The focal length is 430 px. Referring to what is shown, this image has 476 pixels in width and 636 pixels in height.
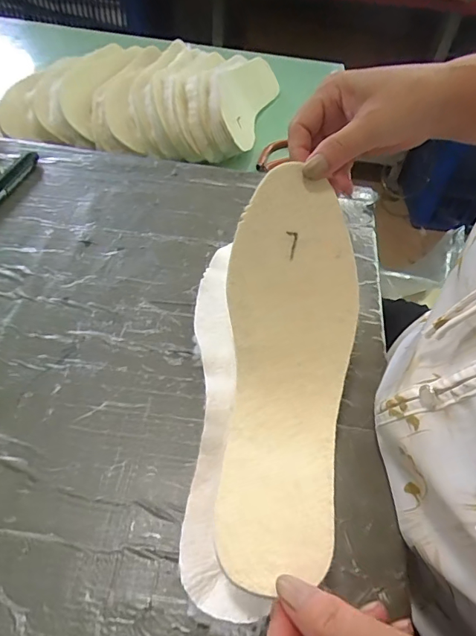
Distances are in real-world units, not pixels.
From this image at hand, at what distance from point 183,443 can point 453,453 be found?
17.7 cm

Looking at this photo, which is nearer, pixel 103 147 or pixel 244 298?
pixel 244 298

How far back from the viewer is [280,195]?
1.036 ft

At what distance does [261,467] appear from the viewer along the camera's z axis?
0.859ft

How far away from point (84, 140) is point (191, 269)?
0.853 feet

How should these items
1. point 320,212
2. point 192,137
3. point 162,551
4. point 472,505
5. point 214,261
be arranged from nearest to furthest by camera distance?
point 472,505 → point 162,551 → point 320,212 → point 214,261 → point 192,137

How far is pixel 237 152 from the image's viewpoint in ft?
1.880

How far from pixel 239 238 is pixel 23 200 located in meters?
0.272

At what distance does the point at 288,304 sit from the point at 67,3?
5.344 feet

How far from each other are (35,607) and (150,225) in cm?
32.6

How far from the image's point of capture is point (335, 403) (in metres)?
0.296

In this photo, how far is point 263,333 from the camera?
0.307 metres

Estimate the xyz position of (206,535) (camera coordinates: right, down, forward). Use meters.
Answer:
(-0.019, 0.133, 0.267)

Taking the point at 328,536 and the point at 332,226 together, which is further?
the point at 332,226

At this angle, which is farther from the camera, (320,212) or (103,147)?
(103,147)

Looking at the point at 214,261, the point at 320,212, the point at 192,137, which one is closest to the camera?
the point at 320,212

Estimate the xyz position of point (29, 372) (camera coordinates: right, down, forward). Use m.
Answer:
(-0.164, 0.043, 0.341)

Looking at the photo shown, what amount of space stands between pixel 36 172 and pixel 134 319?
23.2 centimetres

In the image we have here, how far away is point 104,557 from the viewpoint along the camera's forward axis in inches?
10.57

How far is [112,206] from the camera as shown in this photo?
1.495 ft

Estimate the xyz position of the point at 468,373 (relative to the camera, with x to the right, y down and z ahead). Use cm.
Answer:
(12.4, 3.0, 23.5)

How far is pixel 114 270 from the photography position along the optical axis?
40.8 centimetres

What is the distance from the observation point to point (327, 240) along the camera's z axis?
0.324 m
